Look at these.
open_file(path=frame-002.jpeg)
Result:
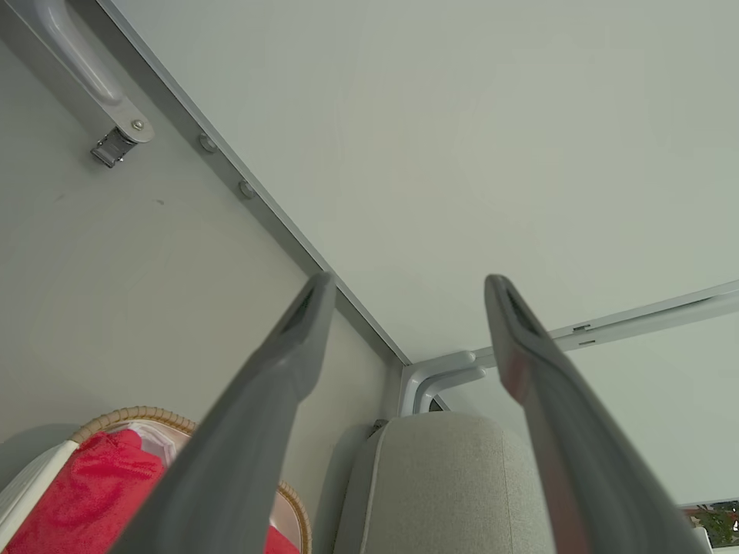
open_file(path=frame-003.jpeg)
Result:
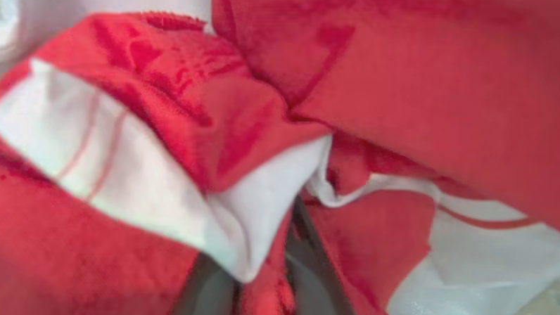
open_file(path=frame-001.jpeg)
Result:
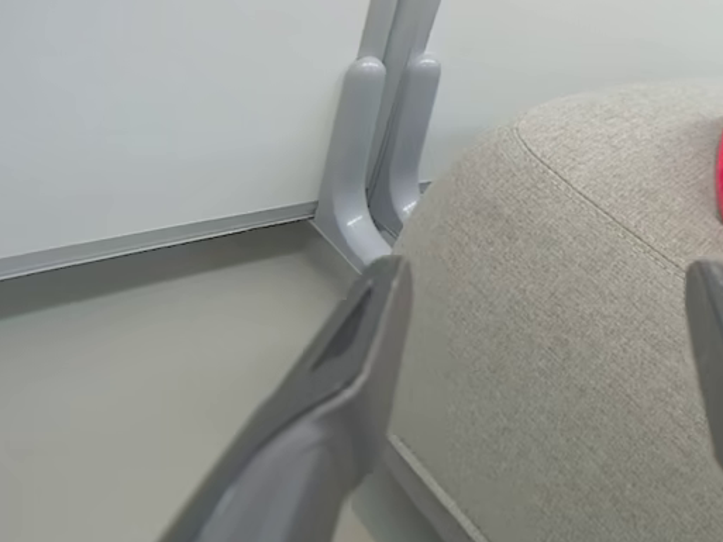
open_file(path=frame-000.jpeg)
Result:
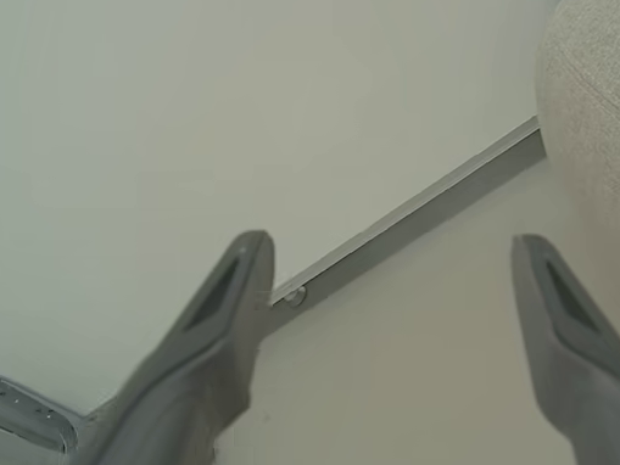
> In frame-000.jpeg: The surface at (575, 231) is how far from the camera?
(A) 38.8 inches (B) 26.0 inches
(B) 26.0 inches
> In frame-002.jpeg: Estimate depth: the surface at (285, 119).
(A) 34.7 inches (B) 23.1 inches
(B) 23.1 inches
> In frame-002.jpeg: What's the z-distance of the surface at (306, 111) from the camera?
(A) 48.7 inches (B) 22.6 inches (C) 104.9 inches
(B) 22.6 inches
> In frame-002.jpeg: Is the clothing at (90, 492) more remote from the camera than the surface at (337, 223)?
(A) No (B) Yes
(A) No
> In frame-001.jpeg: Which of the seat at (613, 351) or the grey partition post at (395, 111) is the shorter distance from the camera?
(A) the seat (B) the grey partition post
(A) the seat
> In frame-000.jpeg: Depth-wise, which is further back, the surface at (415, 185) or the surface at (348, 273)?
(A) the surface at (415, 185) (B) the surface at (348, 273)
(B) the surface at (348, 273)
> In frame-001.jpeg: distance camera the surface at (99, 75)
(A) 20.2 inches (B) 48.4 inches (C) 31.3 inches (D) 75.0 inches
(A) 20.2 inches
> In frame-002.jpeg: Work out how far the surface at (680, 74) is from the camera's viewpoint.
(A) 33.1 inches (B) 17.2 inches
(B) 17.2 inches
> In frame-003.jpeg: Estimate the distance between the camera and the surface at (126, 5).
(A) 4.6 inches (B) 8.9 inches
(A) 4.6 inches
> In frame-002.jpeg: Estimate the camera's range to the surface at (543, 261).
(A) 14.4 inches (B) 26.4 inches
(B) 26.4 inches
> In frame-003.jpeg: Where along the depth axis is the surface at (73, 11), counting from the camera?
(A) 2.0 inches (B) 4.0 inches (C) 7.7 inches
(B) 4.0 inches
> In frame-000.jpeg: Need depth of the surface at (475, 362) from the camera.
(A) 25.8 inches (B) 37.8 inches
(A) 25.8 inches
